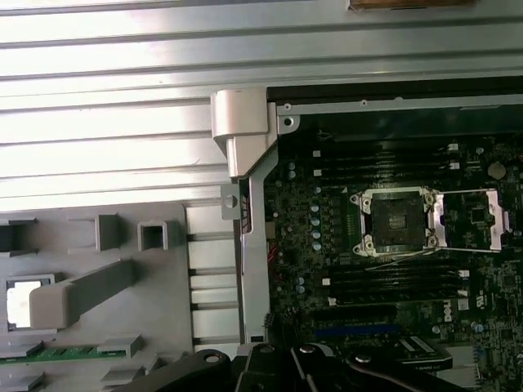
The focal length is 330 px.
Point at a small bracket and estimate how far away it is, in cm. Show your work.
Position in the image: (230, 191)
Edge pixels: (230, 184), (230, 220)
Size in the image = 220 - 184 = 36 px
True size: about 2.5 cm
Distance from the camera = focal length * true size / size in the image = 330 * 2.5 / 36 = 22.9 cm
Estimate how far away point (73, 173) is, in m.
0.38
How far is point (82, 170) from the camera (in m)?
0.38
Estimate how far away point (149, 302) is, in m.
0.37
